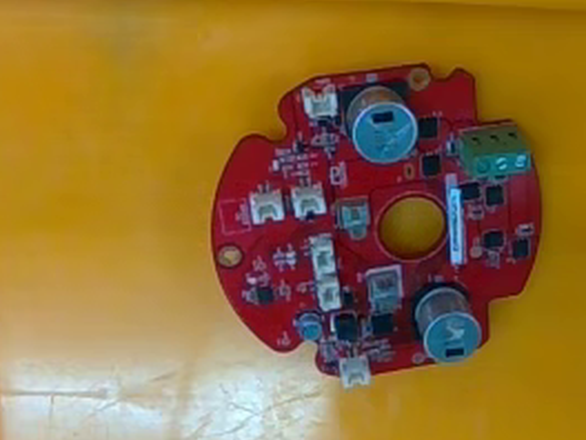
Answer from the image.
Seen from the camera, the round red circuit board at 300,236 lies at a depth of 236 mm.
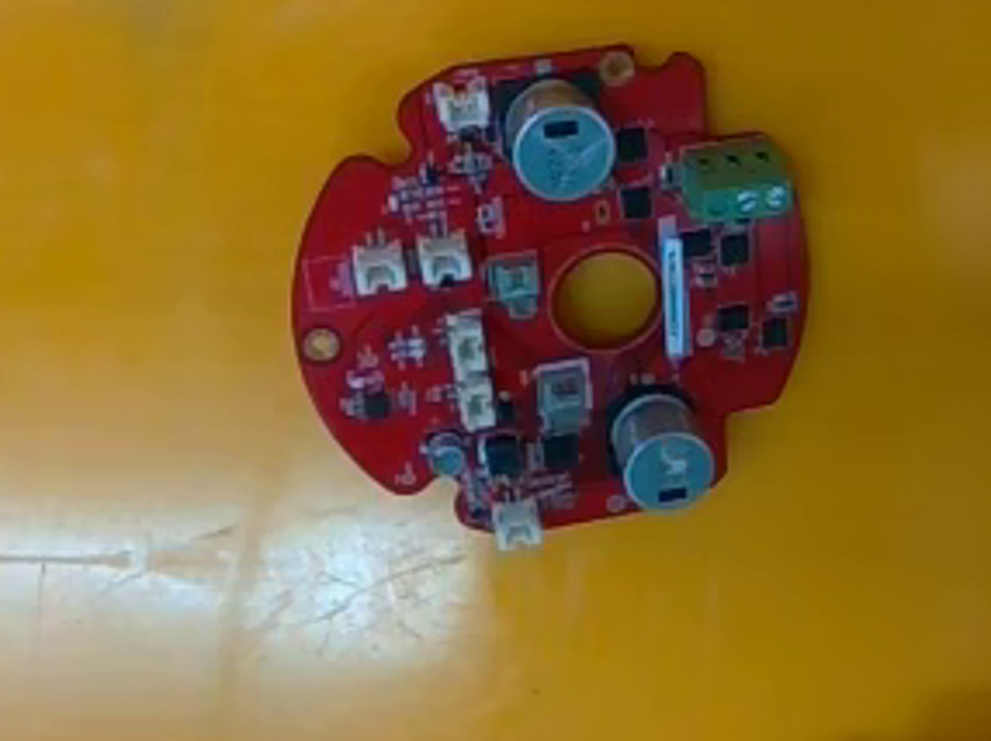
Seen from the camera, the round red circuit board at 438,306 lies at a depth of 235 mm.
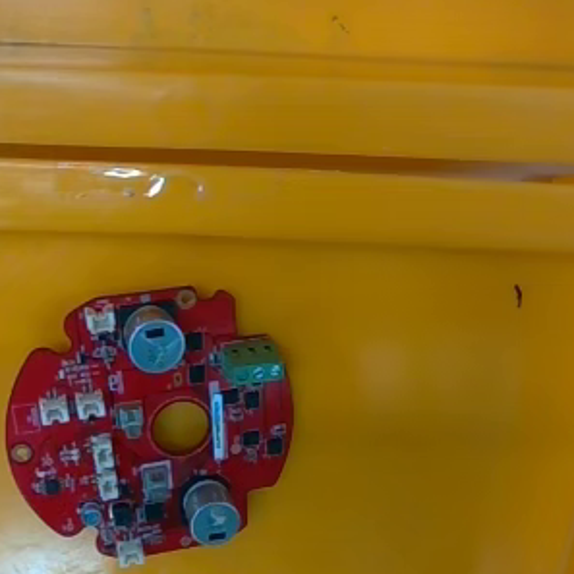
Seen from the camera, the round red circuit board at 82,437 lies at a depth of 236 mm.
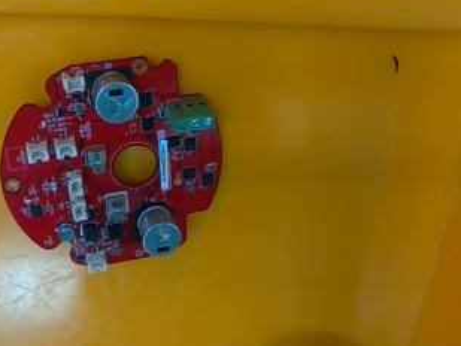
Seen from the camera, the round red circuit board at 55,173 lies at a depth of 237 mm.
